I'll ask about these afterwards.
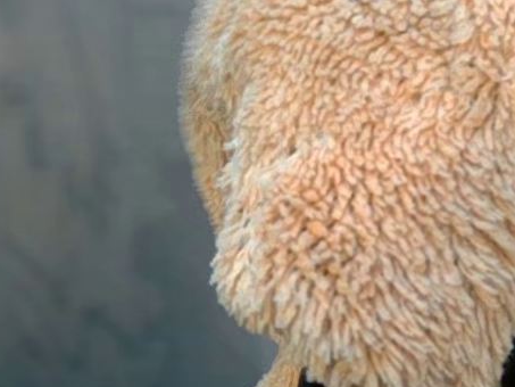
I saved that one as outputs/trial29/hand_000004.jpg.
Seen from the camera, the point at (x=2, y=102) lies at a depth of 0.452 m.
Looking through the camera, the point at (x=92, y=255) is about 0.480 m away.
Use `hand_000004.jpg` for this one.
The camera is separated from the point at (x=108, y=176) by 0.459 m.
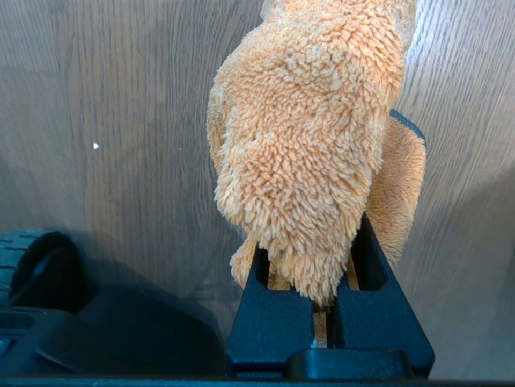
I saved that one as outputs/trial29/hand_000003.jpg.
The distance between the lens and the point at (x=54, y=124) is 0.439 m.
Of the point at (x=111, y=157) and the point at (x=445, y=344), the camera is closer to the point at (x=111, y=157).
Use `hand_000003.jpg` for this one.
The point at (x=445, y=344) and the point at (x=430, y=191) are 0.303 m apart.
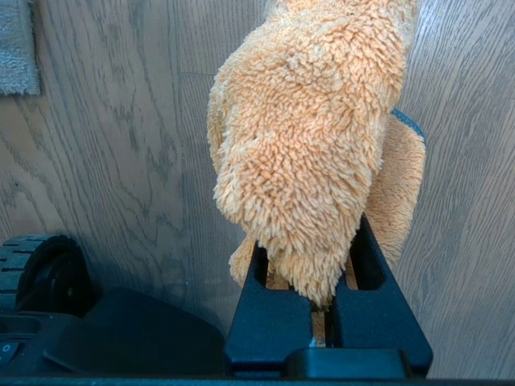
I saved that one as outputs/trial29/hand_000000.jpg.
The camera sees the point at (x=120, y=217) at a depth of 0.496 m.
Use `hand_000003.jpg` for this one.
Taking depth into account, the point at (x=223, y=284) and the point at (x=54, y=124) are 0.313 m apart.
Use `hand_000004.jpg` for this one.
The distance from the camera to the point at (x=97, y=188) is 0.463 m.
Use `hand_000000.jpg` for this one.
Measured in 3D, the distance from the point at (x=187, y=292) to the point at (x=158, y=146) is 0.237 m.
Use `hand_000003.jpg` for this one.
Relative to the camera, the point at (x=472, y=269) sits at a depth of 0.495 m.
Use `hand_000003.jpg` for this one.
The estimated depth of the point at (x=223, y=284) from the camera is 0.532 m.
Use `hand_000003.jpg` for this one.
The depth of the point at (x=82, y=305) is 0.539 m.
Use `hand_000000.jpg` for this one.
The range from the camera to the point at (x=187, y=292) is 0.547 m.
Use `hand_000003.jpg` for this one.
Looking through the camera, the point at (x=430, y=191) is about 0.444 m away.
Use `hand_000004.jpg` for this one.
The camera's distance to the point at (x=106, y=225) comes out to 0.471 m.
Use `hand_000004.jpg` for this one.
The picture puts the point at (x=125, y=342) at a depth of 0.501 m.
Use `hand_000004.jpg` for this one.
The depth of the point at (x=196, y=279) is 0.475 m.
